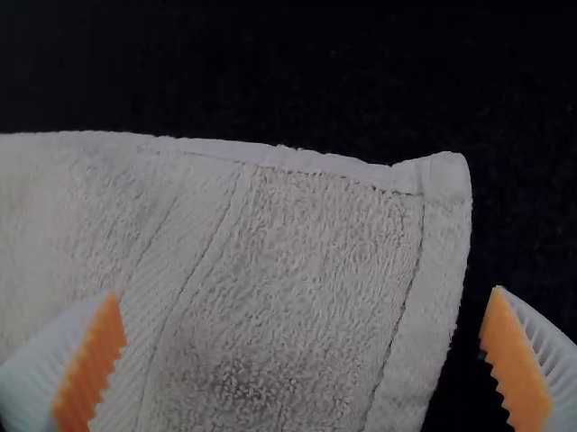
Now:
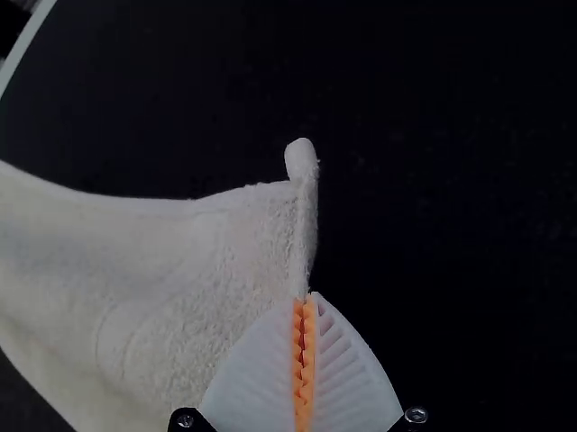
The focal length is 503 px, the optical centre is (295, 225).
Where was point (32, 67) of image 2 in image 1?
out of view
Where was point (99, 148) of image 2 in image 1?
out of view
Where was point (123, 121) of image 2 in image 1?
out of view
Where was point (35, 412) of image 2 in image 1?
out of view
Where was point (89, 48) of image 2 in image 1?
out of view
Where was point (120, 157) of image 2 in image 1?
out of view
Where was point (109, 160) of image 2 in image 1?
out of view
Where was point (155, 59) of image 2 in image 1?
out of view
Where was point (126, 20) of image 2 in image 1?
out of view
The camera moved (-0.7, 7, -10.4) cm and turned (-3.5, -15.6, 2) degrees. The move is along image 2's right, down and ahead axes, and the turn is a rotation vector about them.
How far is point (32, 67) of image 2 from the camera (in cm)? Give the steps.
Match in image 1: out of view, so can't triangulate
Depth ≈ 56.2 cm
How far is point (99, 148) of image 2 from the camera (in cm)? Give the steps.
Match in image 1: out of view, so can't triangulate
Depth ≈ 35.5 cm
